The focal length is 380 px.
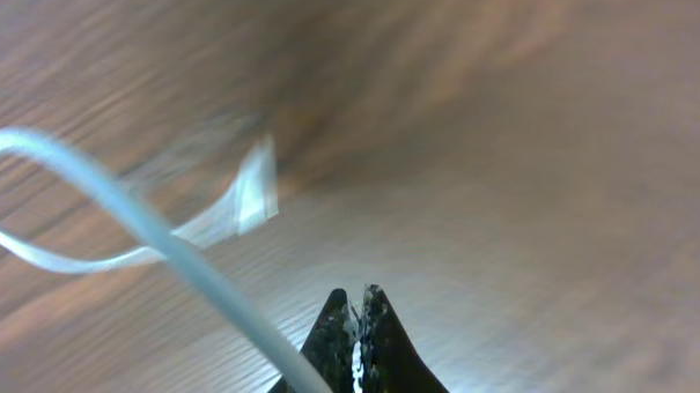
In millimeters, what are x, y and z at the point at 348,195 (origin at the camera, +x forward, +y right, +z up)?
(193, -1, 0)

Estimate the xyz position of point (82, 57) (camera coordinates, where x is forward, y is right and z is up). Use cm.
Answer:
(19.2, -13.9, 7.2)

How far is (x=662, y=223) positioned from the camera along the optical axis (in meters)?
0.196

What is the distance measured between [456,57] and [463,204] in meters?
0.077

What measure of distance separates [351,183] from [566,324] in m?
0.134

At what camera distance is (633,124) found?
196 millimetres

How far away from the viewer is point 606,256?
0.642 ft

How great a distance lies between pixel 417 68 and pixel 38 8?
0.653ft

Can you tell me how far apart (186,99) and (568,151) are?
0.200m

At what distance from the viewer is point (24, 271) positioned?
0.625ft

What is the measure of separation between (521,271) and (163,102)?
20.5 centimetres

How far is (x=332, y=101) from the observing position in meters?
0.194

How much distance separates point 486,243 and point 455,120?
65 mm

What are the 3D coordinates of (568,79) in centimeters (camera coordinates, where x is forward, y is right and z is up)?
(19.6, 11.5, 6.2)

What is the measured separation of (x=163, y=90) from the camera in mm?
192

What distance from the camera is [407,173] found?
0.194 meters

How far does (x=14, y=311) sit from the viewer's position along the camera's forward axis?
0.190 meters

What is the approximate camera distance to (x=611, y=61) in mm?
196
